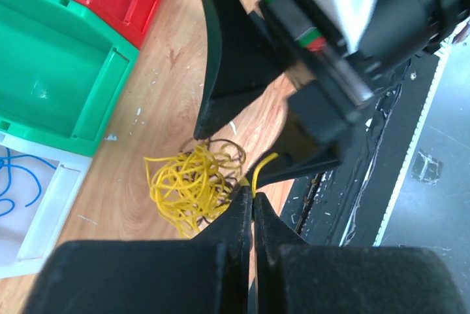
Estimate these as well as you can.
Is the green plastic bin at (54, 60) within 0.1 m of the gripper's fingertips in a straight line? Nope
The red plastic bin at (127, 14) moves left: farther from gripper? Yep
What should the robot do to move the red plastic bin at (127, 14) to where the white plastic bin at (14, 238) is? Give the distances along the camera's left/right, up/down and forward/back. Left 0.121 m, then down 0.223 m, then forward 0.010 m
